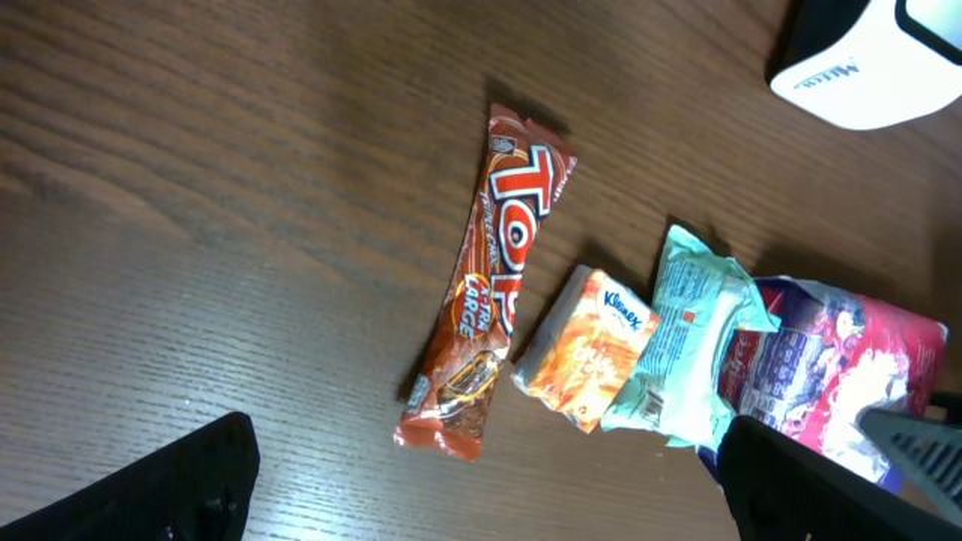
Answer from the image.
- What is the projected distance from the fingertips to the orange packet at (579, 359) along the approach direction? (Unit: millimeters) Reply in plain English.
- Only counting the approach direction, the orange packet at (579, 359) is forward of the fingertip plane by 130 mm.
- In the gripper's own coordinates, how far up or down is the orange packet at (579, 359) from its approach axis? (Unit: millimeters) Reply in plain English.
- The up/down move of the end effector in its own frame that lines it up with the orange packet at (579, 359) is 75 mm down.
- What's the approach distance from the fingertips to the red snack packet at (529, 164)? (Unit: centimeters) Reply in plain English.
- Moving straight along its axis, the tool tip reaches the level of the red snack packet at (529, 164) after 15.5 cm.
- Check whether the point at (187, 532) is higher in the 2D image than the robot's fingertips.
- No.
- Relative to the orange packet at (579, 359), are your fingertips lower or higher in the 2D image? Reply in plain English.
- The fingertips are lower in the 2D image.
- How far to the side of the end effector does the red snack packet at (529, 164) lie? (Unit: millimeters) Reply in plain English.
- The left-right offset of the red snack packet at (529, 164) with respect to the end effector is 21 mm to the right.
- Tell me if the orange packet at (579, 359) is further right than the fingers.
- yes
